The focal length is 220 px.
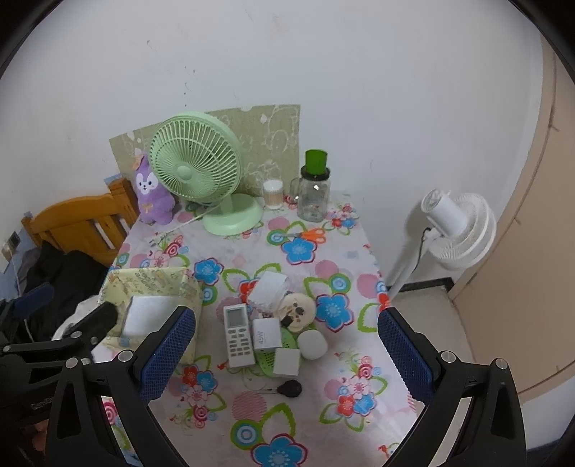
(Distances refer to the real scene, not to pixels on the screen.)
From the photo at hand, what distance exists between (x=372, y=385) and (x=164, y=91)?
31.94 inches

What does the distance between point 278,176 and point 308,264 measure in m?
0.304

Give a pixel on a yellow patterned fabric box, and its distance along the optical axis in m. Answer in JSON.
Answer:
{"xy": [153, 278], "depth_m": 0.378}

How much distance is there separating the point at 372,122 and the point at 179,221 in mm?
637

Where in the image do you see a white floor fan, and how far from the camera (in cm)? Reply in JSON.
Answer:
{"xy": [452, 224], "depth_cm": 55.0}

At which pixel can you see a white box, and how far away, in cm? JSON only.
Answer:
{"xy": [268, 287], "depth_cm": 41.8}

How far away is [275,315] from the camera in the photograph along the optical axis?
0.402 metres

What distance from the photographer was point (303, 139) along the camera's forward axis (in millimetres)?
565

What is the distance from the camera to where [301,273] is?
47.5 centimetres

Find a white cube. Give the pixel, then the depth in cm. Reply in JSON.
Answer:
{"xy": [288, 361], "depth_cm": 31.5}

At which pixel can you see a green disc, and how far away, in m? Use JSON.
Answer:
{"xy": [267, 357], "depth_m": 0.343}

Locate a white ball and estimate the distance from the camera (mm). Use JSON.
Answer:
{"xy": [313, 344], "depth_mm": 352}

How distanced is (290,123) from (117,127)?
53.2 cm

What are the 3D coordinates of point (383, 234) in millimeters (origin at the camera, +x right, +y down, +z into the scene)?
(402, -49, 844)

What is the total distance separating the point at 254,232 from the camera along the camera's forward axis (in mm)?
570

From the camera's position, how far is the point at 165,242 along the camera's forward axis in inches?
21.83

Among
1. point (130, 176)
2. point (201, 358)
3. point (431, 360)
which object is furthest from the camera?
point (130, 176)

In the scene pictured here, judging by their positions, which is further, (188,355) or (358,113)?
(358,113)

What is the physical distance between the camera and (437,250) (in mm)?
625

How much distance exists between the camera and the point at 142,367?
0.062 m

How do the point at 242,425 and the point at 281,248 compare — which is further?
the point at 281,248

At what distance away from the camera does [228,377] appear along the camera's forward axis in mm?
323

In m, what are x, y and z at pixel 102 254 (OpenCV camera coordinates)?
(-0.875, 0.043, 0.788)
